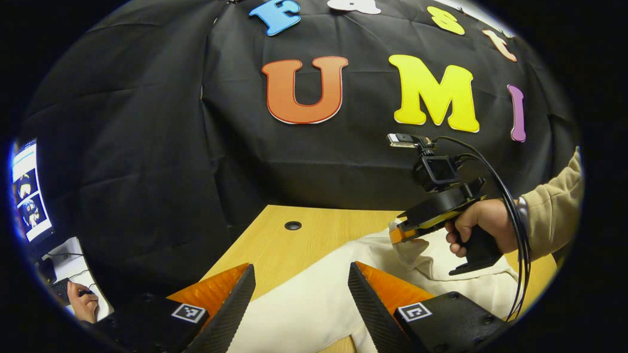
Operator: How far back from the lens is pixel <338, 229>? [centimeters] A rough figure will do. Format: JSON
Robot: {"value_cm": 55}
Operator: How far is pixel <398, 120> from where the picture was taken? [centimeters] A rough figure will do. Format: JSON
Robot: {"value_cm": 57}
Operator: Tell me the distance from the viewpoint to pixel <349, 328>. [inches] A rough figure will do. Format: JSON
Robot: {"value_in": 8}
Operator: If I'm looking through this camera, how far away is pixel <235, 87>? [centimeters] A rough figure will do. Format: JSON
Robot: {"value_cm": 64}
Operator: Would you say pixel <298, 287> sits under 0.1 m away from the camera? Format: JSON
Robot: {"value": false}
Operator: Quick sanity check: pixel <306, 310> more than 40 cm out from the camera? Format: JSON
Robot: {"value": false}
